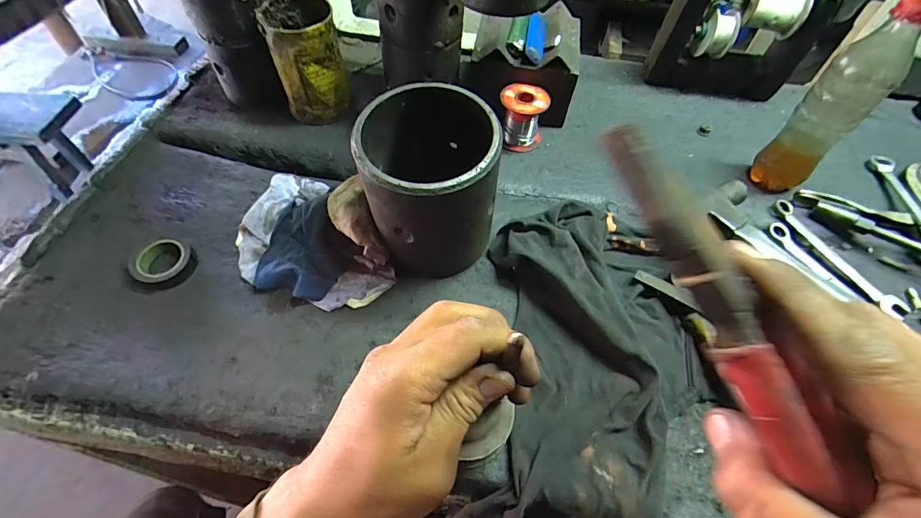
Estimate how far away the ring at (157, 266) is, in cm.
37.7
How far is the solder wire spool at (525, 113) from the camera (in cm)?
46.8
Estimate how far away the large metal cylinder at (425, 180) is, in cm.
35.3
